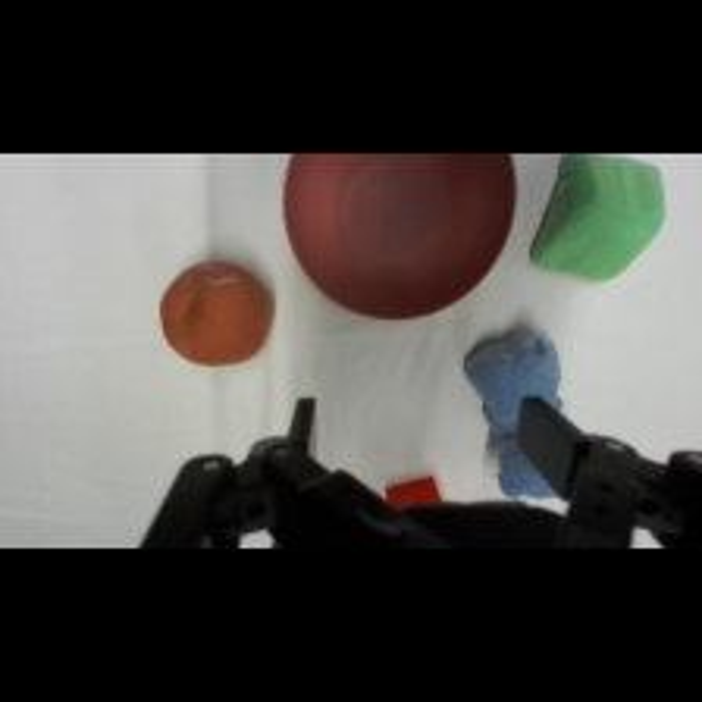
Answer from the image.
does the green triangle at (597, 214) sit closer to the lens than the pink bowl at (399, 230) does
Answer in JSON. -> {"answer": true}
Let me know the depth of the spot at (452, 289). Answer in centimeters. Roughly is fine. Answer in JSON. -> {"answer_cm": 31}
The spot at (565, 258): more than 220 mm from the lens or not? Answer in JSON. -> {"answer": true}
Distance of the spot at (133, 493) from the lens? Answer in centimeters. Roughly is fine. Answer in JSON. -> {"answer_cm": 43}
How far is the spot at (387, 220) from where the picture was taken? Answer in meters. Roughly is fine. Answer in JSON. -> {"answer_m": 0.34}
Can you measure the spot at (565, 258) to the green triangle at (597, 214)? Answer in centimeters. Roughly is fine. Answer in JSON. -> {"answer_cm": 4}
